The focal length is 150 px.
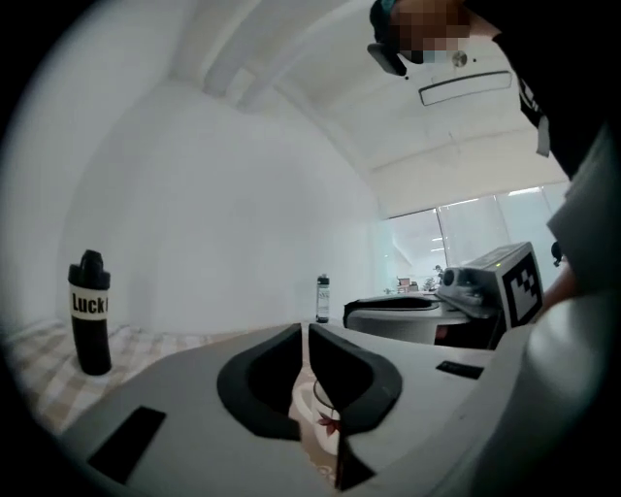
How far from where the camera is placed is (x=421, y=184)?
2.137 metres

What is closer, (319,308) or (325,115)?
(319,308)

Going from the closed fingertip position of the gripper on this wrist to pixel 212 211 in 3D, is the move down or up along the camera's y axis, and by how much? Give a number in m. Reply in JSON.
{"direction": "up", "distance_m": 0.200}

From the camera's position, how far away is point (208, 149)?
49.7 cm

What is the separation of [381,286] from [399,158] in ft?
7.754

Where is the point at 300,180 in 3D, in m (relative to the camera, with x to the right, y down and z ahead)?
(-0.069, -0.457, 0.926)

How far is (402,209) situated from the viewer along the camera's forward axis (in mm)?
2389

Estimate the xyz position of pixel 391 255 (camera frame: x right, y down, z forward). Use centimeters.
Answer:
(141.9, 13.4, 237.6)

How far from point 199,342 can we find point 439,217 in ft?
10.764

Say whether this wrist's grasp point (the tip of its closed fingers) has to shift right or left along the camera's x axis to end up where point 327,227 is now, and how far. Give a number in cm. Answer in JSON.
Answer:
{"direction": "right", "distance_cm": 11.7}

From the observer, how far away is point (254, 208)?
0.653 m

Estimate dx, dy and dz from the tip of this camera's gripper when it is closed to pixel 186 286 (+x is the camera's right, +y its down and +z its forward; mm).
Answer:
(-434, 80, 297)

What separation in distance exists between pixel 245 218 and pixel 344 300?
0.918 m

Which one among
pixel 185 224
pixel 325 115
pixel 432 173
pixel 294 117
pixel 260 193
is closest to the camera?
pixel 185 224

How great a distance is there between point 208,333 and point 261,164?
0.819m

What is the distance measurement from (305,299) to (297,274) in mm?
153

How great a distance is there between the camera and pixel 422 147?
1.890m

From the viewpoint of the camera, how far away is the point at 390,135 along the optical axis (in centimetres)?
187.3

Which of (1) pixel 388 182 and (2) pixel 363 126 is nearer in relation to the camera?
(2) pixel 363 126

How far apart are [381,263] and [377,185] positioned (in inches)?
63.48

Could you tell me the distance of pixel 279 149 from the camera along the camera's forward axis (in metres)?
0.826

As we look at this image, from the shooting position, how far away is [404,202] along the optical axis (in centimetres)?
235.8

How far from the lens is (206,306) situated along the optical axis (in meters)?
0.443

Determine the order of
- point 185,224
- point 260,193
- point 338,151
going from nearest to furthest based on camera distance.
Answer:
point 185,224 → point 260,193 → point 338,151

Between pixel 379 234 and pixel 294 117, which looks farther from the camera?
pixel 379 234

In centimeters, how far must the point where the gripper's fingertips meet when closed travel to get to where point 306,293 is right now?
73.2

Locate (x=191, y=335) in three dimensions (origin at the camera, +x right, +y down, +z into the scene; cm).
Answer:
(-40.0, 29.4, 36.8)
